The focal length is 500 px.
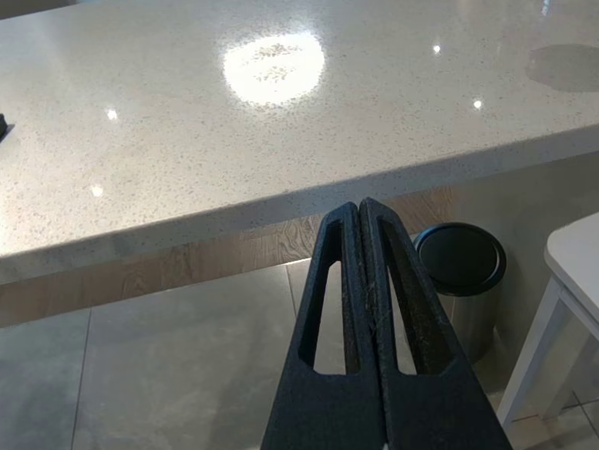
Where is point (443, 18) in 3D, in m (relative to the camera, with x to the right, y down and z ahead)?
(0.183, -0.264, 0.623)

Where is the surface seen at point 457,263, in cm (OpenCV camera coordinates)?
(32.1, 8.0, 98.6)

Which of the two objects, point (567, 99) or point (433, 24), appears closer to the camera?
point (567, 99)

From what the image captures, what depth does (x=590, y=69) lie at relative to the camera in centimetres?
50.9

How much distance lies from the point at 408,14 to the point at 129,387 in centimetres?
104.8

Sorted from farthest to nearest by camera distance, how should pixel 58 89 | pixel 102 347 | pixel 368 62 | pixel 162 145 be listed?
pixel 102 347
pixel 58 89
pixel 368 62
pixel 162 145

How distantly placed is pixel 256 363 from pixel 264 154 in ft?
2.72

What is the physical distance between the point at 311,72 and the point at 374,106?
105mm

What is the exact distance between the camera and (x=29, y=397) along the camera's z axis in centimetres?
122.4

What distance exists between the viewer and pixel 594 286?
0.44 m

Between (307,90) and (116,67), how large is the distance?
280 millimetres

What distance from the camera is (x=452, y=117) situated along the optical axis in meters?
0.48

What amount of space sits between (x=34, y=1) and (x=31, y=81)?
1.67 metres

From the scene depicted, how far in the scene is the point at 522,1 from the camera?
62.3 centimetres

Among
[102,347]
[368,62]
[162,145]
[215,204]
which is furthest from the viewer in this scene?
[102,347]

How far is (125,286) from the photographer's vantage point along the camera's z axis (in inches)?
56.15

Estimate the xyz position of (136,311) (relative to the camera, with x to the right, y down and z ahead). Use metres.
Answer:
(-0.453, 0.240, 1.357)

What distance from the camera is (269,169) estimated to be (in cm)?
47.3

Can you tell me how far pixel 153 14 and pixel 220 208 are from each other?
0.46 metres

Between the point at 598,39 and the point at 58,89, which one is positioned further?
the point at 58,89

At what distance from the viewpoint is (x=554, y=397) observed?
3.058 feet

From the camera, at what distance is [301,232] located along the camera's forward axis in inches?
58.12

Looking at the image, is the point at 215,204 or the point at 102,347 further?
the point at 102,347
